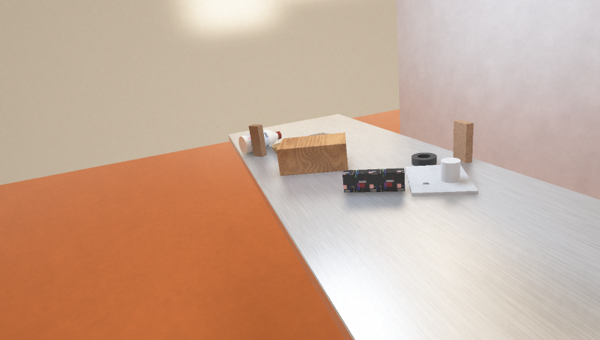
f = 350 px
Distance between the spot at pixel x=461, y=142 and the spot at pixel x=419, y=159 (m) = 0.11
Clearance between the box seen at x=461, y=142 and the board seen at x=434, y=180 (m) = 0.03
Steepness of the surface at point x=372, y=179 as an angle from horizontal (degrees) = 90
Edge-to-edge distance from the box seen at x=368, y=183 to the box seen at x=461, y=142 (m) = 0.21
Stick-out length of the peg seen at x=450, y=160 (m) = 0.05
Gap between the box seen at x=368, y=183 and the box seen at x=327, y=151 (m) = 0.12
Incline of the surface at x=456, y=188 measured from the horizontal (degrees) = 2
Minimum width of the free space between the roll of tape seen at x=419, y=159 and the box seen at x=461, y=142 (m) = 0.05
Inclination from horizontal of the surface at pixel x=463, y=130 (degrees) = 90
